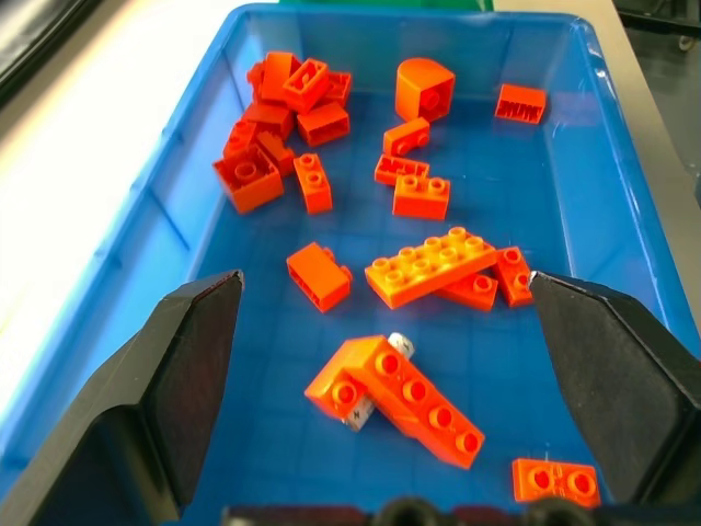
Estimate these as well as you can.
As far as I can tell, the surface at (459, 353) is 0.198 meters from the camera.
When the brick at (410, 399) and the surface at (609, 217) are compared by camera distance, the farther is the surface at (609, 217).
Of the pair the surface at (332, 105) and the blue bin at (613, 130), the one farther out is the surface at (332, 105).
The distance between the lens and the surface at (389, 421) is 0.182 meters.
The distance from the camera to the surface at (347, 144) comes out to 0.272 meters.
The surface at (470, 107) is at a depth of 0.290 meters.
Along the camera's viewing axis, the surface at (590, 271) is 0.200 meters out.
